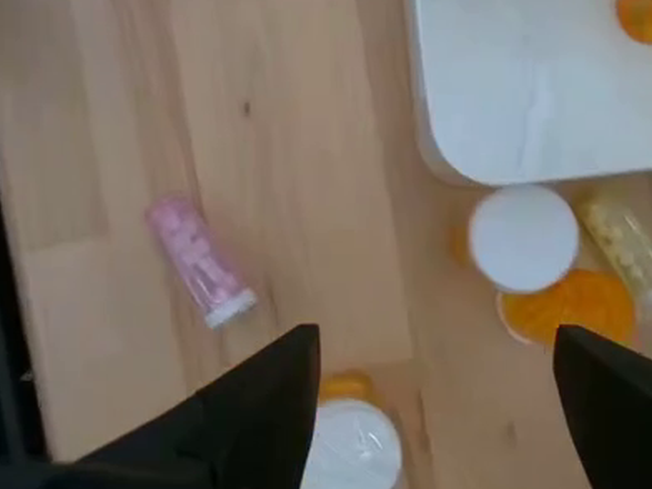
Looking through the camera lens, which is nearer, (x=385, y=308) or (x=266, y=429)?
(x=266, y=429)

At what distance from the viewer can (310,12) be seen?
278 millimetres

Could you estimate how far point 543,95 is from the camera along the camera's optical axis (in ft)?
0.901

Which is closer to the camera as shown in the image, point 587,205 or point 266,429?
point 266,429

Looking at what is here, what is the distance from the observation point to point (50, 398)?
0.936 feet

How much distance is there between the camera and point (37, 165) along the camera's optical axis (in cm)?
28.5

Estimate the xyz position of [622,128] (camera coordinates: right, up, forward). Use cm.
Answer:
(15.9, 6.2, 27.2)

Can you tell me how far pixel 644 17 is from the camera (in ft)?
0.834

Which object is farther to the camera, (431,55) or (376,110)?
(376,110)

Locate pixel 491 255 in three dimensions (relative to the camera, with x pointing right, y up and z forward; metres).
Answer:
(0.067, -0.004, 0.211)

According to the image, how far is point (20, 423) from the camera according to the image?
284 mm

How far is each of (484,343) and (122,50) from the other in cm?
23.6

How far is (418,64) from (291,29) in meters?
0.093

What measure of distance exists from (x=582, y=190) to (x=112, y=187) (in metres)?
0.242

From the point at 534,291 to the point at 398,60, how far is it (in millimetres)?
140

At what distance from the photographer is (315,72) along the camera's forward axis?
0.278 metres

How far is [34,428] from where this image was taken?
0.287 m

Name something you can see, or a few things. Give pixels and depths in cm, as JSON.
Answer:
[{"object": "pink bottle", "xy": [202, 263], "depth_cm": 26.6}]
